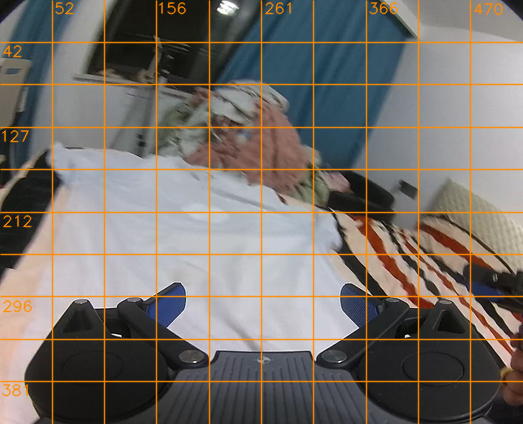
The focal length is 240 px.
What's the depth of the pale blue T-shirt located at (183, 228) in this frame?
~0.43 metres
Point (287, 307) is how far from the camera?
~0.35 metres
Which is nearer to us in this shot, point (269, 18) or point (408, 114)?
point (269, 18)
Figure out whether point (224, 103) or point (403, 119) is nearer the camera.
point (224, 103)
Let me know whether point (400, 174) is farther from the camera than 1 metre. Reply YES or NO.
YES
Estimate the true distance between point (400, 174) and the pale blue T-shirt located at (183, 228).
~1.93 metres
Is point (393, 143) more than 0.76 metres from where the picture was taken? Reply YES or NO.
YES
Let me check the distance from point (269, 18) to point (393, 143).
~1.47 metres
